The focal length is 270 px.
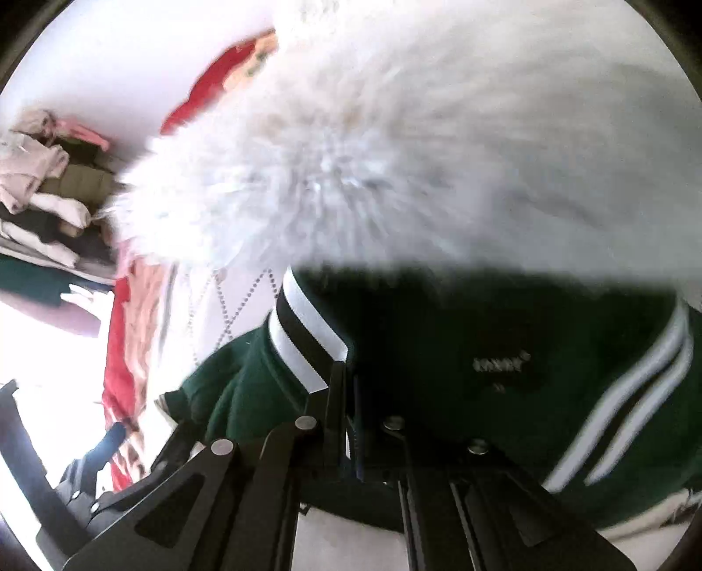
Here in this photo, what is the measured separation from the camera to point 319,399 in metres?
0.093

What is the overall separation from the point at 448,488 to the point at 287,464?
4.1 cm

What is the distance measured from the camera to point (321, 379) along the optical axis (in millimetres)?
116

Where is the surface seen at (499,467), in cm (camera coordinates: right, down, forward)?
(4.0, 4.8, 5.7)

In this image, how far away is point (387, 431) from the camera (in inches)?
2.94

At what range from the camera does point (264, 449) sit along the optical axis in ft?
0.213

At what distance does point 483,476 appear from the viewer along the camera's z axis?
5.4 cm

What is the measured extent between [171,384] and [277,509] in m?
0.233

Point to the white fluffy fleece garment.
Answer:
(395, 175)

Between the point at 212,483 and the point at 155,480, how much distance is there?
0.200 ft

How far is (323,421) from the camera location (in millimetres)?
82

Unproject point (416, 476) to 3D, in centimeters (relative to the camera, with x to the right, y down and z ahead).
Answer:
(1.5, 4.5, 5.5)

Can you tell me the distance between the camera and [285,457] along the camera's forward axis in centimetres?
6.3

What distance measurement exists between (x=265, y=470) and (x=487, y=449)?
2.47 inches

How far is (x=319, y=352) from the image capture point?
0.383ft
